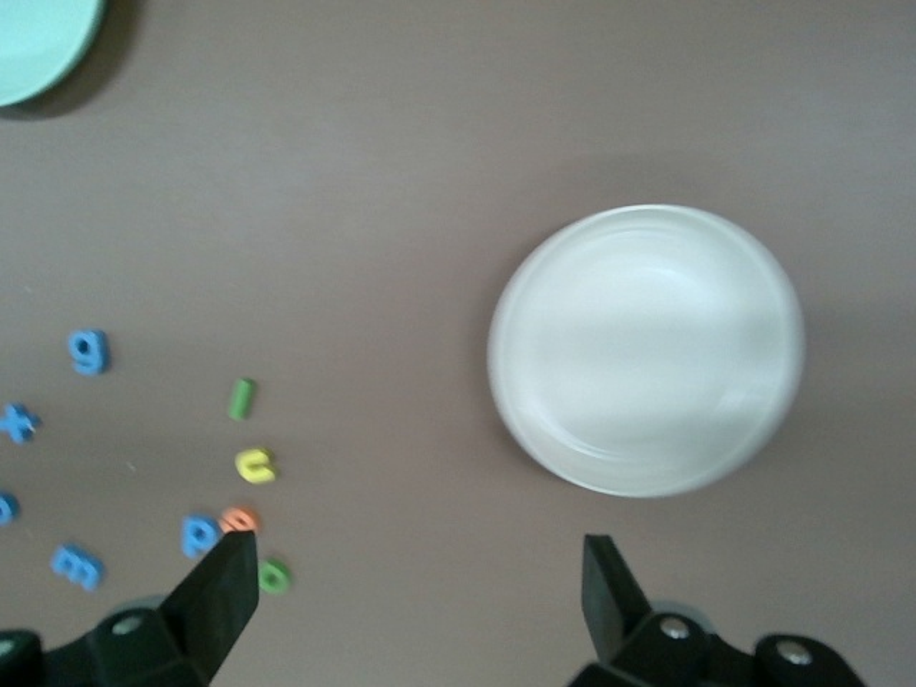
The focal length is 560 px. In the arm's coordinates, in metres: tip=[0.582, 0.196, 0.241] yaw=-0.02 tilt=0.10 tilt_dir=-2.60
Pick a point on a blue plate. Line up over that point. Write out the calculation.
Blue plate: at (46, 35)
Spot straight below the gripper: (471, 371)
Gap right in the image ≈ -0.286 m
Gap up in the image ≈ 0.235 m
Image right, in the arm's axes = (cos(yaw), sin(yaw)) = (cos(-0.02), sin(-0.02)) = (1.000, -0.020)
Image up, in the arm's axes = (-sin(yaw), cos(yaw)) = (0.020, 1.000)
Move = gap right * image right + gap up * image up = -0.286 * (1.000, -0.020) + 0.235 * (0.020, 1.000) = (-0.281, 0.241) m
Target = tip + move = (0.582, 0.196) + (-0.281, 0.241) = (0.301, 0.437) m
Distance to move = sqrt((-0.281)^2 + 0.241^2) = 0.370 m
Lined up before the move (within 0.02 m)? 0.370 >= 0.02, so no
